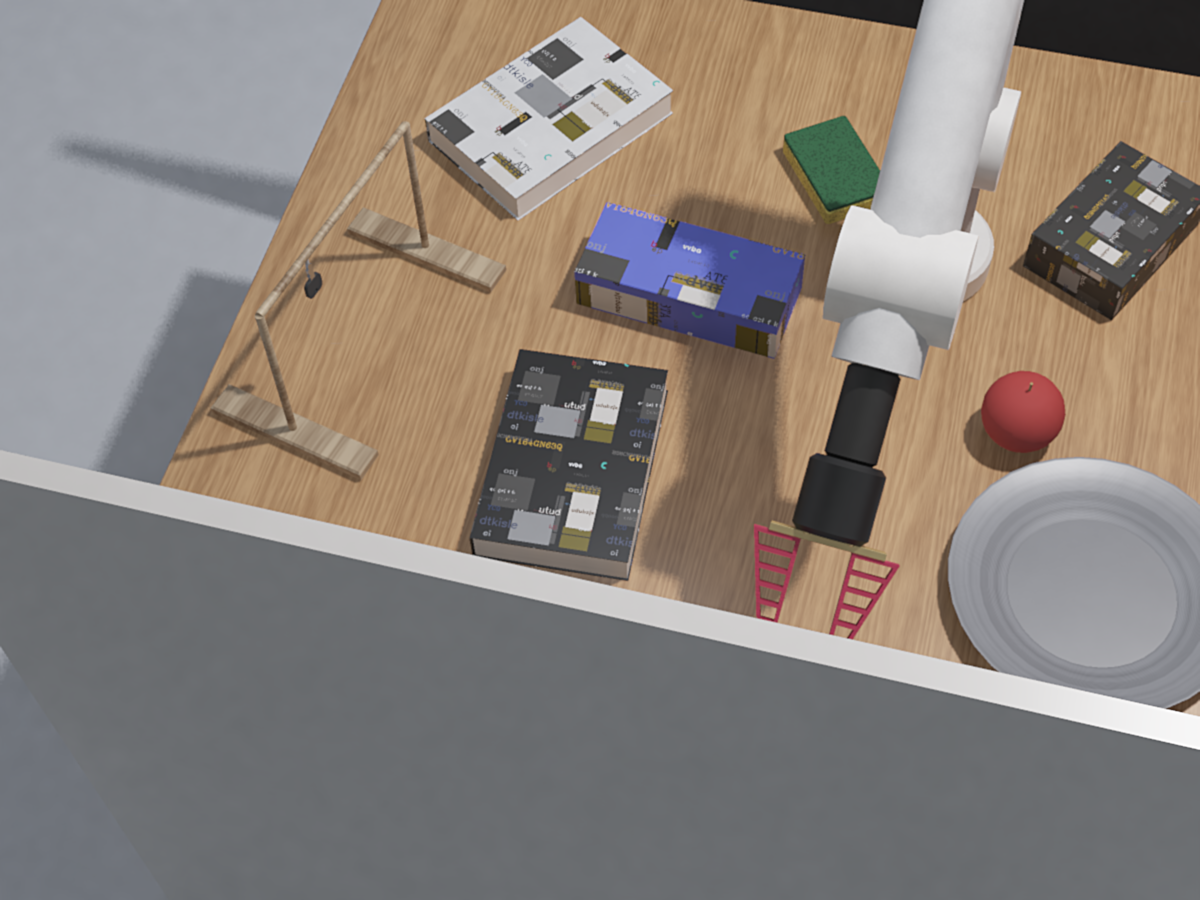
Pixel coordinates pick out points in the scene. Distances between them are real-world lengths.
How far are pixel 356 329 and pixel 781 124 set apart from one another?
0.480 m

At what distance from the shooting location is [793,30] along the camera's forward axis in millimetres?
1939

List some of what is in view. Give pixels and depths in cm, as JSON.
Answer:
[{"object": "book", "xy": [571, 465], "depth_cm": 161.9}, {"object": "box", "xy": [1114, 230], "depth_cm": 172.2}]

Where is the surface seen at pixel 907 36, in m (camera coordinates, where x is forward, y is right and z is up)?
(1.931, 0.319, 0.430)

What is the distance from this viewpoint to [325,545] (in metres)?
1.156

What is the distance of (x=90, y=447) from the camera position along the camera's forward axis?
255.6 cm

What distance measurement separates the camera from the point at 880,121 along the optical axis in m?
1.868

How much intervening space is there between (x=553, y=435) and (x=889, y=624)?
334mm

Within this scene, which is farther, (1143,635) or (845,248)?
(1143,635)

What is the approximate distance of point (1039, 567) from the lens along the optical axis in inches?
62.46

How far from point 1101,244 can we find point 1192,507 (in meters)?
0.271

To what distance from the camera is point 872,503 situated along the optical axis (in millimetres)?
1380

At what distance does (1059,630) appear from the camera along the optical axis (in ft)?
5.098

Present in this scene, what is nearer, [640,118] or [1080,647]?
[1080,647]

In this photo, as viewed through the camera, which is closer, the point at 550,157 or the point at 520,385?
the point at 520,385

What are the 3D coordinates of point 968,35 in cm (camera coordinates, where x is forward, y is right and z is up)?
(135.2, 26.8, 30.1)

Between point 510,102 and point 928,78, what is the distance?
59.5 centimetres

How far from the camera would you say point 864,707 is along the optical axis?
3.730 ft
